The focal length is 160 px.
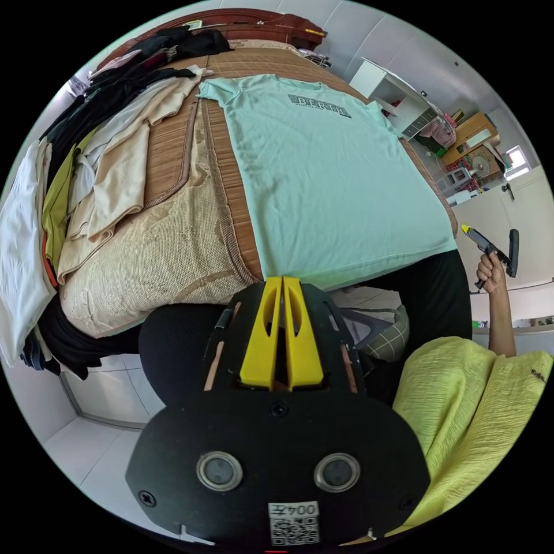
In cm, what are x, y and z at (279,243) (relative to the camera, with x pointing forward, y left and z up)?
(21.7, 0.2, 5.3)

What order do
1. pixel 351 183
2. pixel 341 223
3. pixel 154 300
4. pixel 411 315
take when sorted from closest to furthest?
pixel 154 300 < pixel 341 223 < pixel 351 183 < pixel 411 315

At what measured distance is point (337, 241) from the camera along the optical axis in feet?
0.80

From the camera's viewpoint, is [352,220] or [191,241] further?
[352,220]

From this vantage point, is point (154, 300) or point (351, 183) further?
point (351, 183)

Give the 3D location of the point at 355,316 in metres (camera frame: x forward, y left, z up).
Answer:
(0.587, -0.288, -0.130)

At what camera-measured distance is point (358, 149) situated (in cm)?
33.3

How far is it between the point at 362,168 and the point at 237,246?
36.4 cm

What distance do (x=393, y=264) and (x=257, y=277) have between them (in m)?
0.26

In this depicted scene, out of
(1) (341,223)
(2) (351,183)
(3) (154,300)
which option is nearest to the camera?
(3) (154,300)

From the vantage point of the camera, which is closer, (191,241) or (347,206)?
(191,241)

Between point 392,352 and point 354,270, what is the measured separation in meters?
0.27

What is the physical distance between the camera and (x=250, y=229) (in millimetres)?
215

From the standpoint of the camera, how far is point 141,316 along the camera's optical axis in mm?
188

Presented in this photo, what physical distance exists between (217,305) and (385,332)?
0.41m

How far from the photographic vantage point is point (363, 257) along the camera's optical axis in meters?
0.25

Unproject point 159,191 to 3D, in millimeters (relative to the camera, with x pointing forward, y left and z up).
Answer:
(208, 208, 157)

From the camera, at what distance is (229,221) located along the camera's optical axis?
211 mm

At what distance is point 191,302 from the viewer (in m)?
0.19

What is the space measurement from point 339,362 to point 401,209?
0.43 meters

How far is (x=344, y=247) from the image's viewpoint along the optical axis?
24.5cm

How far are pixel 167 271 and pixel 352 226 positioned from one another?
0.29m

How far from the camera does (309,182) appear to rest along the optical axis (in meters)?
0.26
